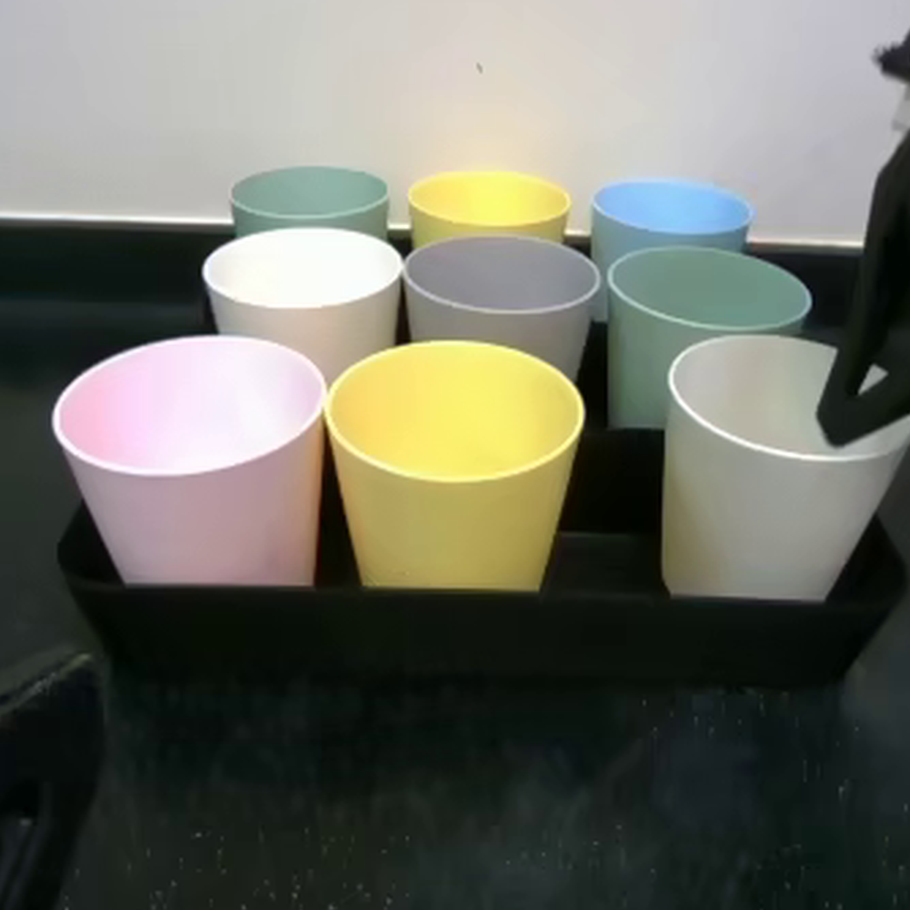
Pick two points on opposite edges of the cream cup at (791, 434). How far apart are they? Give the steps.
Real size ≈ 8.4 cm
Edge pixels: (783, 597), (797, 339)
Size in the image = √((797 − 783)² + (597 − 339)²) = 258 px
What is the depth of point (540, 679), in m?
0.277
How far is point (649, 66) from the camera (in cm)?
43.4
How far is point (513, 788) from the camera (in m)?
0.246
